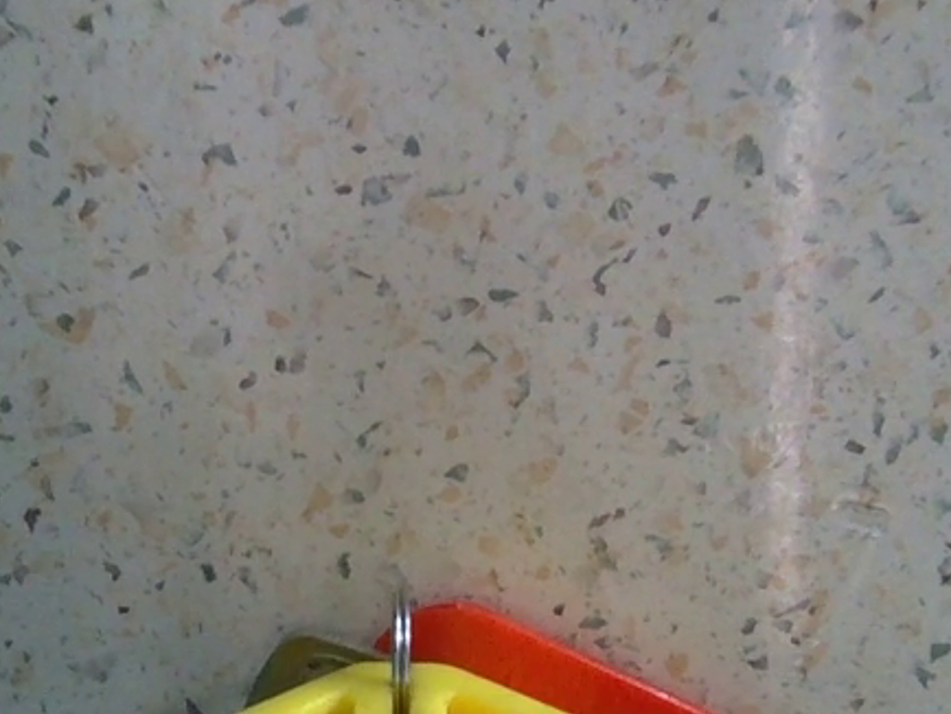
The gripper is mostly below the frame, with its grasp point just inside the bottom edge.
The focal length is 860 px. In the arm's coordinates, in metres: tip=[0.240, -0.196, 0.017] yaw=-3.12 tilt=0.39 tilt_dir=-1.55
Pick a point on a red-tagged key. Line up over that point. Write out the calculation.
Red-tagged key: at (566, 680)
Spot straight below the gripper: (402, 680)
Offset right in the picture ≈ 0.019 m
Offset up in the picture ≈ 0.002 m
Picture right, in the arm's axes = (cos(yaw), sin(yaw)) = (cos(-3.12), sin(-3.12)) = (-1.000, -0.022)
Picture up, in the arm's axes = (-sin(yaw), cos(yaw)) = (0.022, -1.000)
Move = offset right × picture right + offset up × picture up = 0.019 × (-1.000, -0.022) + 0.002 × (0.022, -1.000) = (-0.019, -0.002) m
Goal = tip + move = (0.240, -0.196) + (-0.019, -0.002) = (0.221, -0.198) m
Distance to move = √((-0.019)² + (-0.002)²) = 0.019 m
Lined up before the move (within 0.02 m)? 0.019 < 0.02, so yes
